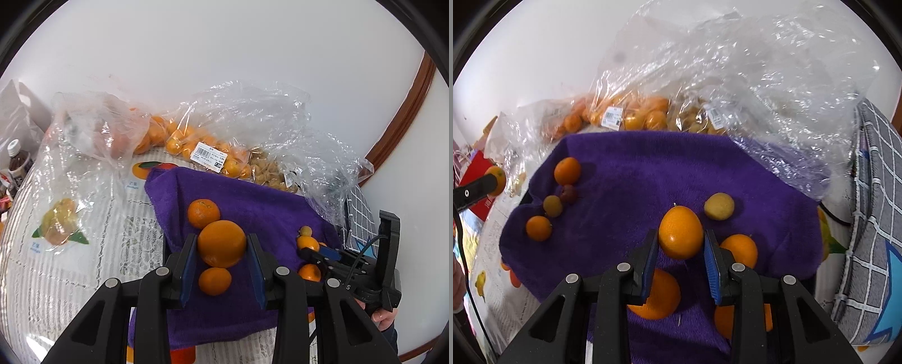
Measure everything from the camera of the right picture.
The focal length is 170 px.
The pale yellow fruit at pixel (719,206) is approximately 0.027 m in width.
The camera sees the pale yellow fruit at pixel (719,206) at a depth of 0.140 m.
